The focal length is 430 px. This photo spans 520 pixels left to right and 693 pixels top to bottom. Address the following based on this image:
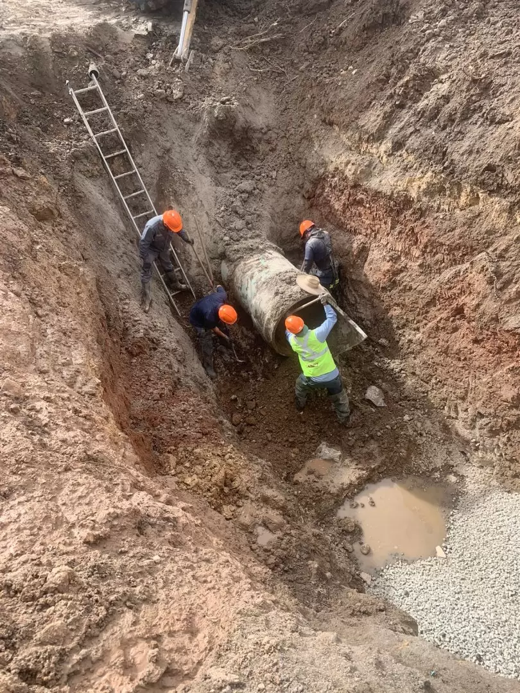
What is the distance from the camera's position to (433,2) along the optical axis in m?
6.07

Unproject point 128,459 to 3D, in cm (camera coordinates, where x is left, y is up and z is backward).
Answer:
(116, -100, -382)

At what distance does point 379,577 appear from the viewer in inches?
187

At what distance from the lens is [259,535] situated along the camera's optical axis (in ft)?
14.0

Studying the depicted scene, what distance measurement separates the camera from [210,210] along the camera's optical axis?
7.23m

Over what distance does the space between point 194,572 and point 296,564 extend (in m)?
1.48

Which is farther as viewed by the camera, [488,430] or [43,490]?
[488,430]

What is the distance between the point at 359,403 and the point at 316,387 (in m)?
0.80

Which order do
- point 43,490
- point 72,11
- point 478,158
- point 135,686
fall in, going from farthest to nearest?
point 72,11 → point 478,158 → point 43,490 → point 135,686

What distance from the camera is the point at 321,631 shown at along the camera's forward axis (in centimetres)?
332

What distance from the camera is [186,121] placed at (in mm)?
7348

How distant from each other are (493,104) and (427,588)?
5596mm

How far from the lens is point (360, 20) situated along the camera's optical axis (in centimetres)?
680

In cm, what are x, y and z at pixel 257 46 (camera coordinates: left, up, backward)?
(4, 540, -777)

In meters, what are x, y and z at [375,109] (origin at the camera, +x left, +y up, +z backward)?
(-1.67, 3.44, -6.27)

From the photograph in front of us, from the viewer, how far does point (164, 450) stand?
475cm

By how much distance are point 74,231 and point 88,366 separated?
2.36m

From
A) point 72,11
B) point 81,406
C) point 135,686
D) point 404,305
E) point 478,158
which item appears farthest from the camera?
point 72,11

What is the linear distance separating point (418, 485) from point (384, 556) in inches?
40.7

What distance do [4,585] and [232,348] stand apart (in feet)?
15.0

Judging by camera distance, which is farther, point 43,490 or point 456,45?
point 456,45

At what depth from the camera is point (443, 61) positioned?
18.6ft

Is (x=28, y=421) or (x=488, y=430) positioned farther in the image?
(x=488, y=430)
